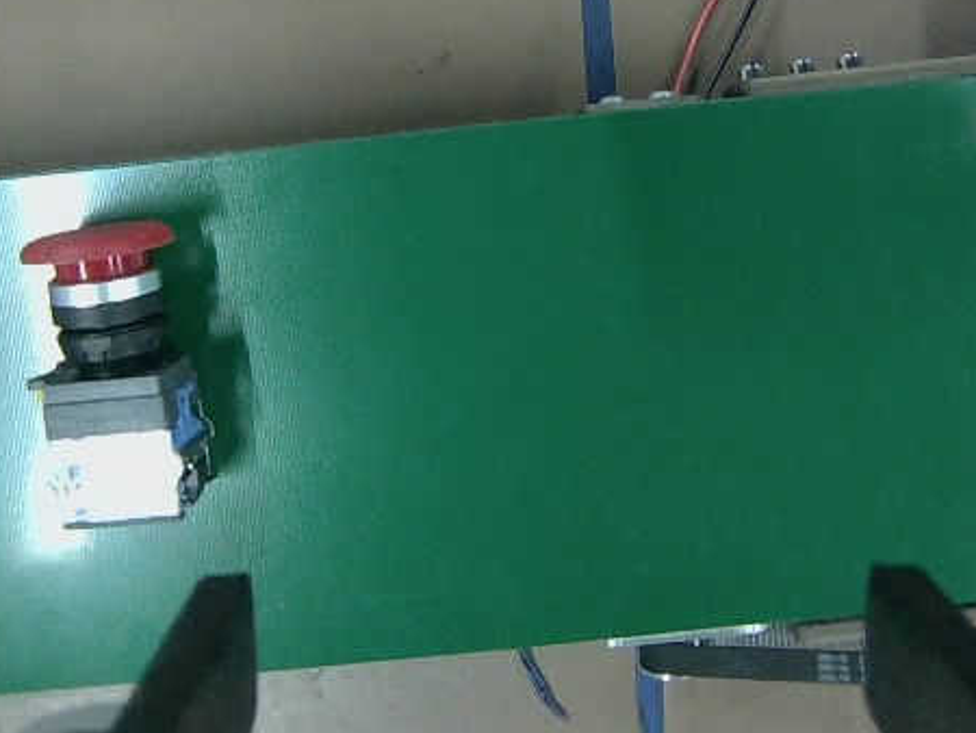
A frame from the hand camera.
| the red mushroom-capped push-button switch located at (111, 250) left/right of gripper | left |
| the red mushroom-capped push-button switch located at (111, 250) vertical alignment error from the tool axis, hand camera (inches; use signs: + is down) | -1.6 |
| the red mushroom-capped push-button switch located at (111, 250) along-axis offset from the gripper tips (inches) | 4.5 |
